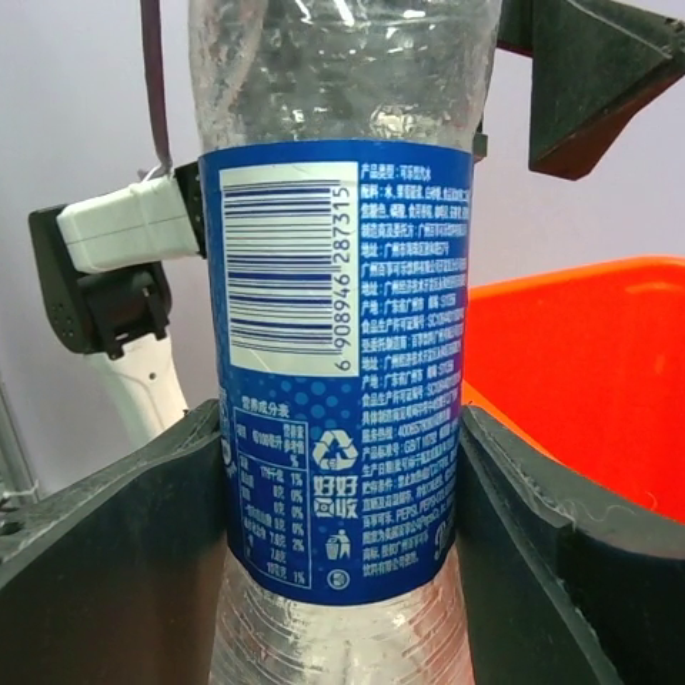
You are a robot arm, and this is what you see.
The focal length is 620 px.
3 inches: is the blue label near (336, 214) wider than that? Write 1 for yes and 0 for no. 0
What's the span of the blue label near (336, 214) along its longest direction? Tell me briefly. Around 3.1 inches long.
